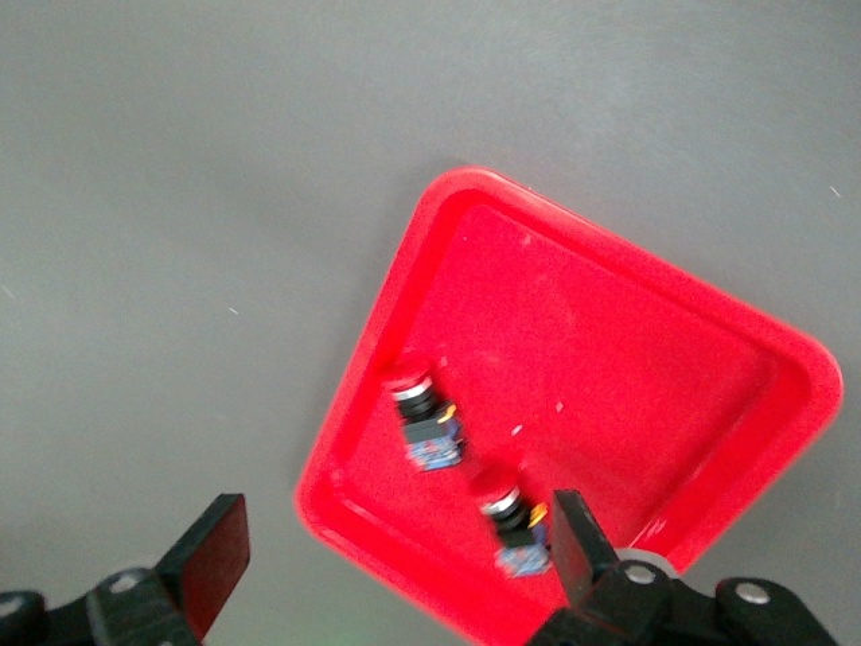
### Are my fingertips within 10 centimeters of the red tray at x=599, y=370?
no

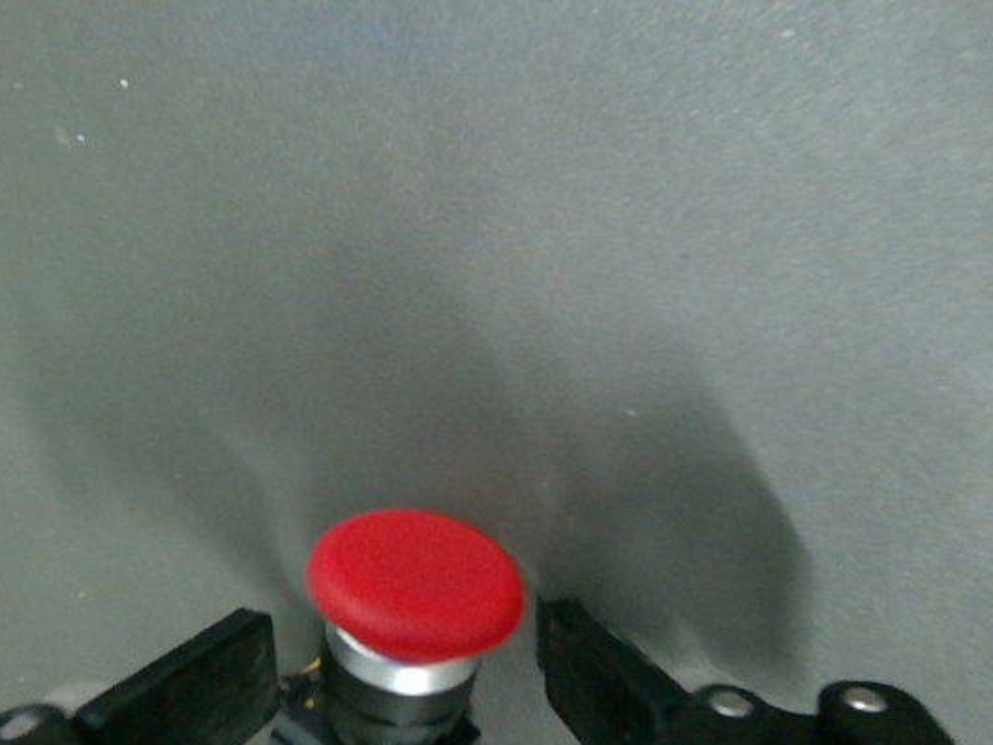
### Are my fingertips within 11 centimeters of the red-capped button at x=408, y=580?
yes

